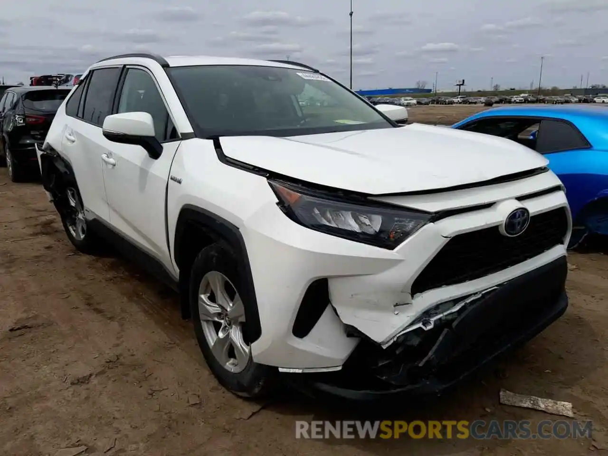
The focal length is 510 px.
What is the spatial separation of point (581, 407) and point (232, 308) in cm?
185

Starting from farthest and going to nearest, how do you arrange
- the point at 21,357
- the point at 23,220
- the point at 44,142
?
1. the point at 23,220
2. the point at 44,142
3. the point at 21,357

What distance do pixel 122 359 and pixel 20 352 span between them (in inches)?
27.4

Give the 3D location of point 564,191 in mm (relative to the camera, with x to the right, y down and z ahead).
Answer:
(1373, -192, 2670)

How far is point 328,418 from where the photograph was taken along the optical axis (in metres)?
2.53

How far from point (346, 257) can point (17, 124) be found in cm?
890

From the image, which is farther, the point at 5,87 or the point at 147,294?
the point at 5,87

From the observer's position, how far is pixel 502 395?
271cm

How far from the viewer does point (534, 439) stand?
7.85 ft

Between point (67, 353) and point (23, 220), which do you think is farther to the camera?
point (23, 220)

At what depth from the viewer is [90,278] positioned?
4480 mm

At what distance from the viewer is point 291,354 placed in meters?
2.14

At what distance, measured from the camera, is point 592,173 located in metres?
4.68

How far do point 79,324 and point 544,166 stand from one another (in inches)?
125

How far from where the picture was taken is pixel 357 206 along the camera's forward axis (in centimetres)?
205

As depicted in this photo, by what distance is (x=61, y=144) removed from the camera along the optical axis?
4.68m

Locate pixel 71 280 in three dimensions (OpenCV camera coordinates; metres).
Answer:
(-2.03, 0.46, 4.43)

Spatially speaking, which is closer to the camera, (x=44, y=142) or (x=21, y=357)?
(x=21, y=357)

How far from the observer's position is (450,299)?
6.91ft

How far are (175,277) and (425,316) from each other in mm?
1640

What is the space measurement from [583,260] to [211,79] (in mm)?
3852

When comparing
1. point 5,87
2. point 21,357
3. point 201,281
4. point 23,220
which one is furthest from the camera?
point 5,87

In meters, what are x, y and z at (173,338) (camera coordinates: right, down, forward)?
(-0.87, 0.73, 3.37)
